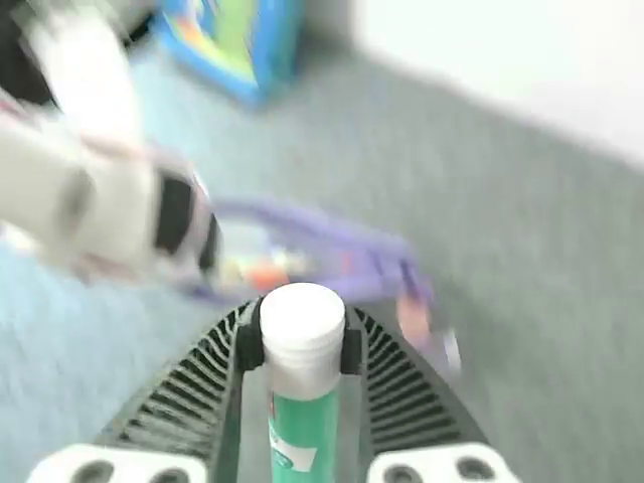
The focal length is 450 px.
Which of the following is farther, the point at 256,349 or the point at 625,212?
the point at 625,212

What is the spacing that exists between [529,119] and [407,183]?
148 millimetres

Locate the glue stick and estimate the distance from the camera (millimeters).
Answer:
[299, 331], 115 millimeters

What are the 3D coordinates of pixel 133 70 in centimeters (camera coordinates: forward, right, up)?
(63.8, -27.8, 24.0)

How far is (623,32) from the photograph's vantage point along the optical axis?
1.219ft

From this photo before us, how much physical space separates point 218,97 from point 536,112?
377 millimetres

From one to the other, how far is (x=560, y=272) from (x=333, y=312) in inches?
13.15

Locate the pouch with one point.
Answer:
(312, 242)

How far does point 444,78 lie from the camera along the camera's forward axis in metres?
0.517

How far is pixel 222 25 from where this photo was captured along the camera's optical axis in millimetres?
538

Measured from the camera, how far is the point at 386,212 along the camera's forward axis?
44.7 centimetres

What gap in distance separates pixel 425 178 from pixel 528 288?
0.495 ft

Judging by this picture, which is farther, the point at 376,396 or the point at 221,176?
the point at 221,176

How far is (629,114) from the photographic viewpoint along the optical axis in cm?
41.1

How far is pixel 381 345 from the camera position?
113mm

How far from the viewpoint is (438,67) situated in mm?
513

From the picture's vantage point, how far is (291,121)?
542 mm

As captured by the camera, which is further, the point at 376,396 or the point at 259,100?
the point at 259,100

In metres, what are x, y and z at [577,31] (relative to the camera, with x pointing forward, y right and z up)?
(0.395, 0.213, 0.183)
